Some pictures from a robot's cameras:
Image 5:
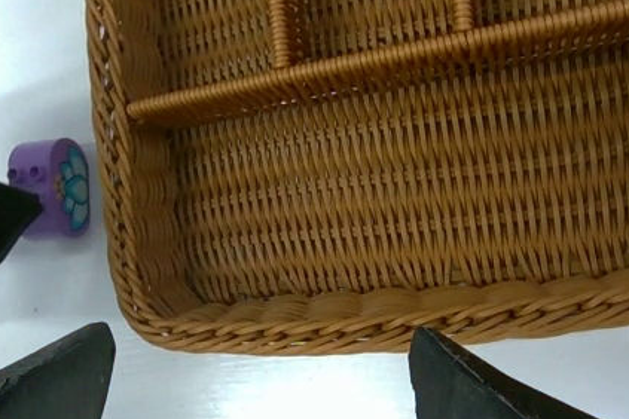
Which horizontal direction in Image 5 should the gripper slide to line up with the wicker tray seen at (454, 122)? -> right
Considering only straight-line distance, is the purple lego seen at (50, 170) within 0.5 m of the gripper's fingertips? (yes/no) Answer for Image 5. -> yes
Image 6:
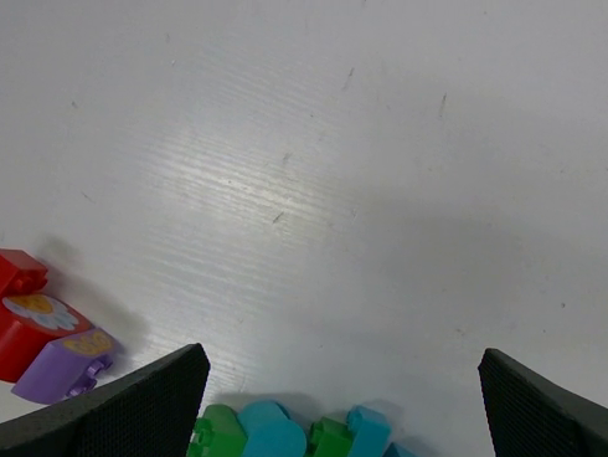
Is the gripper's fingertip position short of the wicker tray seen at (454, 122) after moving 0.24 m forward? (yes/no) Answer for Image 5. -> no
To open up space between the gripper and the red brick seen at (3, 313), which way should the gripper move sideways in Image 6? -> right
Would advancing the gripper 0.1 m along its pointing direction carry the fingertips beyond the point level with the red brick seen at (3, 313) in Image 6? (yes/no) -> yes
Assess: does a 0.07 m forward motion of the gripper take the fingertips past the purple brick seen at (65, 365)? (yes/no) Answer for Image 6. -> yes
